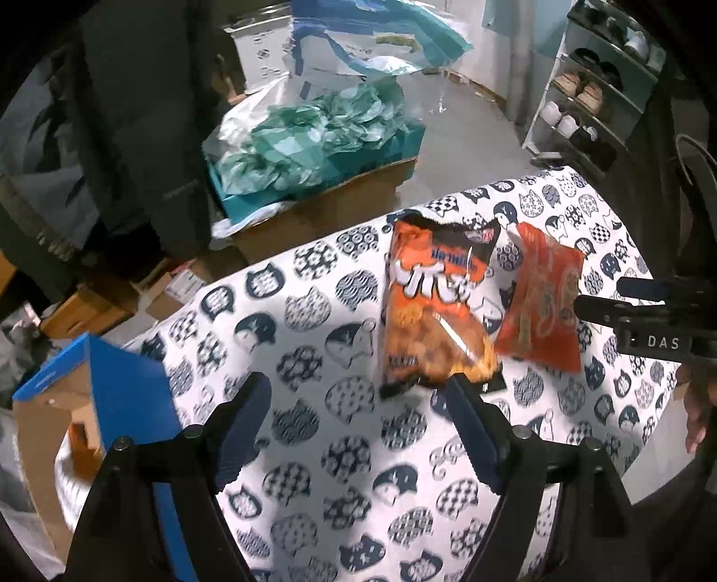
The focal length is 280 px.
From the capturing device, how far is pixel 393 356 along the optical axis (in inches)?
8.10

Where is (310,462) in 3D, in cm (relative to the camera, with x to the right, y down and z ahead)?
(-3.7, 13.0, 19.4)

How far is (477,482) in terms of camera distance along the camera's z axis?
19.0 centimetres

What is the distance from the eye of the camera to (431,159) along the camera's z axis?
2.874ft

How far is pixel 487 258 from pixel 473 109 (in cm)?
134.8

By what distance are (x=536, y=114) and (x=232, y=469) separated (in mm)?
1307

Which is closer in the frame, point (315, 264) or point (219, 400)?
point (219, 400)

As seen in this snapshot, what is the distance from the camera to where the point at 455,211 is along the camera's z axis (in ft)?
0.91

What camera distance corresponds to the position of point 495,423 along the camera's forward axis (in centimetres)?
7.4

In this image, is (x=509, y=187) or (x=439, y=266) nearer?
(x=439, y=266)

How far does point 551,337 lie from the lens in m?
0.22

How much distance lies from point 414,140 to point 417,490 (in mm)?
484

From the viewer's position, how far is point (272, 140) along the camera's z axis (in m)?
0.28

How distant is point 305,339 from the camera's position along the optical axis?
0.783ft

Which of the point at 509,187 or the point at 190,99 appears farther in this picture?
the point at 509,187

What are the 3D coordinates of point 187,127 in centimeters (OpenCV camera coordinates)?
(-20.1, -20.7, 23.1)

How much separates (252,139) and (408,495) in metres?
0.43
